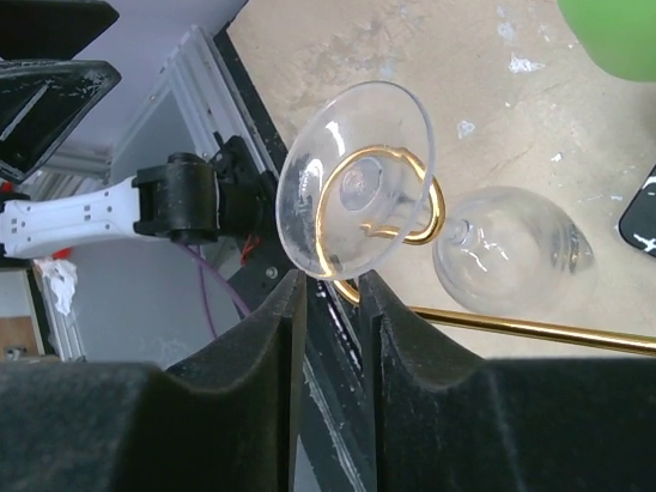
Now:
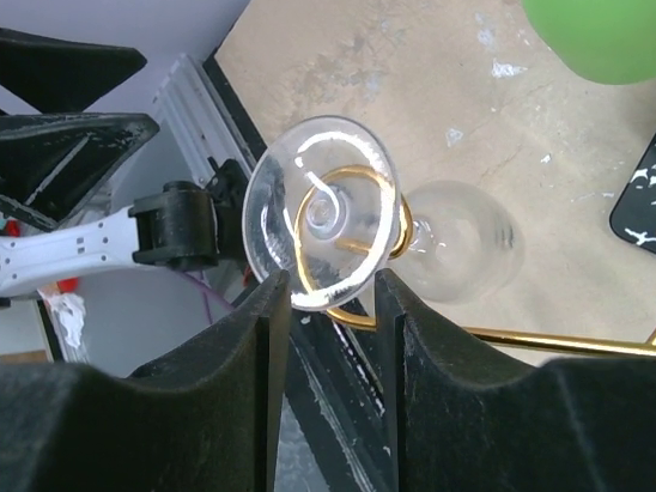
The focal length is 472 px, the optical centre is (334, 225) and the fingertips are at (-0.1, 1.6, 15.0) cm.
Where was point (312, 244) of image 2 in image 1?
[337, 222]
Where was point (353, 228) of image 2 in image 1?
[379, 209]
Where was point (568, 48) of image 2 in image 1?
[597, 41]
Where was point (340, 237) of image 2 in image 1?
[365, 217]
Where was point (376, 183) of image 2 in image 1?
[408, 165]
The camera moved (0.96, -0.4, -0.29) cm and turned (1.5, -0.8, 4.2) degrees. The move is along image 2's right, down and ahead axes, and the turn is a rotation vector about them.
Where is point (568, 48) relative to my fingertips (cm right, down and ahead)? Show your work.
In image 1: (597, 41)
Lens distortion: small, but the point shifts too little to triangulate reliably
Depth ~ 21.2 cm
Right of the camera ~ 10.6 cm
Down from the camera ~ -8.1 cm
From the fingertips = (right, down, depth) - fingertips = (10.6, -8.1, 21.2) - (-0.1, 1.6, 15.0) = (10.7, -9.7, 6.2) cm
Would the fingertips close on that exact spot? no
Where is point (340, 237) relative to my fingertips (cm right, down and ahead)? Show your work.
In image 1: (365, 217)
Lens distortion: small
Corrected for the turn = (365, 217) rotated by (-1.5, 0.8, -4.2) degrees = (371, 227)
Shift in x = 371 - 340 = 31 px
Pixels from centre = 371 - 334 = 37 px
Depth = (focal length * move right - pixels from centre * move ahead) / shift = (472 * 0.96 - 37 * (-0.29)) / 31 = (453.12 - (-10.73)) / 31 = 463.85 / 31 = 15.0 cm
Right of the camera = (x - centre x) * depth / focal length = (340 - 334) * 15.0 / 472 = 0.2 cm
Down from the camera = (y - centre y) * depth / focal length = (237 - 225) * 15.0 / 472 = 0.4 cm
From the fingertips = (right, down, depth) - fingertips = (0.2, 0.4, 15.0) - (-0.1, 1.6, 15.0) = (0.3, -1.2, 0.0) cm
Would the fingertips close on that exact spot? maybe
